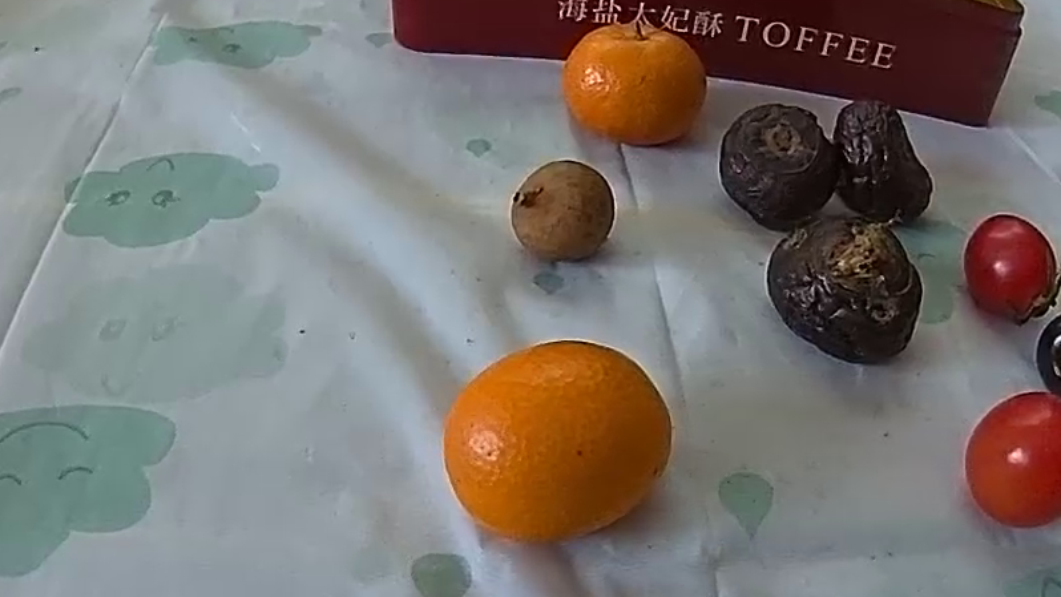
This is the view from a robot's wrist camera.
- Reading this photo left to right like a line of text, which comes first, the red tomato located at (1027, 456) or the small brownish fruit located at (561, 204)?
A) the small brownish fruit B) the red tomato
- A)
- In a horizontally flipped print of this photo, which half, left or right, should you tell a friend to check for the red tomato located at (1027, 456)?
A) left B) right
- A)
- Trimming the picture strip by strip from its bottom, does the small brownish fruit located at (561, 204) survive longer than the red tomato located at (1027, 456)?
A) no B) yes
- B)
